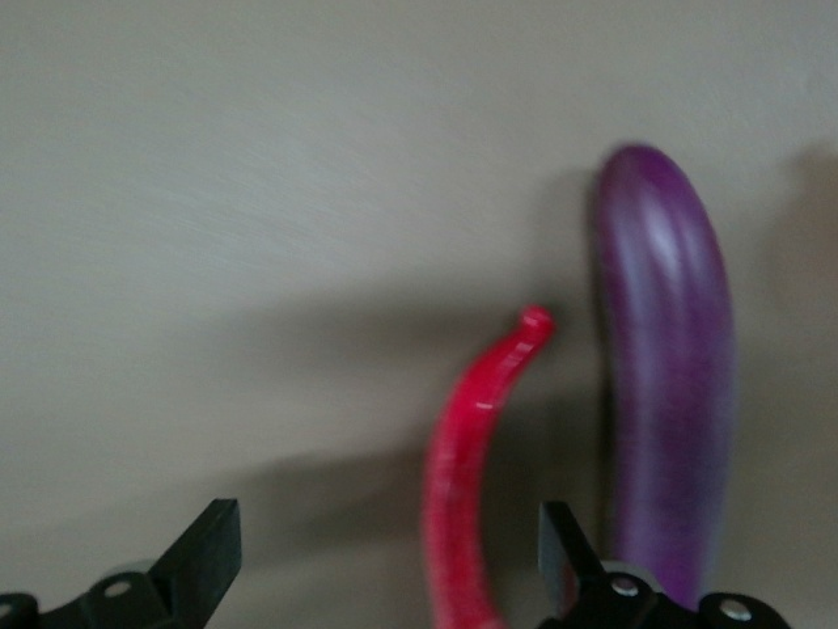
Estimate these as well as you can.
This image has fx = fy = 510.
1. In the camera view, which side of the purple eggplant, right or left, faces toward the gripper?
left
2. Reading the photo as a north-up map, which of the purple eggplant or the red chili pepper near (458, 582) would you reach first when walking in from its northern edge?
the purple eggplant
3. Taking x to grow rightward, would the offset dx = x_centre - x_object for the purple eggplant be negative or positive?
negative
